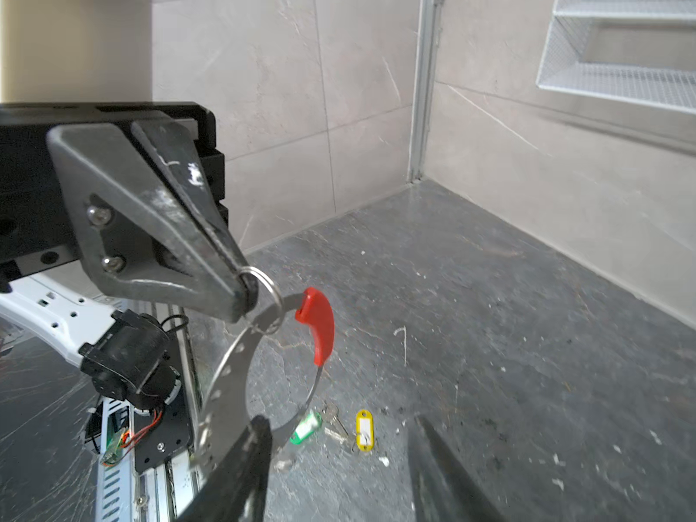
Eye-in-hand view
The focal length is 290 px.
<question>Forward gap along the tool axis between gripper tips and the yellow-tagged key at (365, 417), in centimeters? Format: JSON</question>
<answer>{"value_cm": 20.8}</answer>
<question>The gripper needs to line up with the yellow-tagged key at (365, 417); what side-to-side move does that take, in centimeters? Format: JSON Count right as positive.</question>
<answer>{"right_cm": 3.9}</answer>
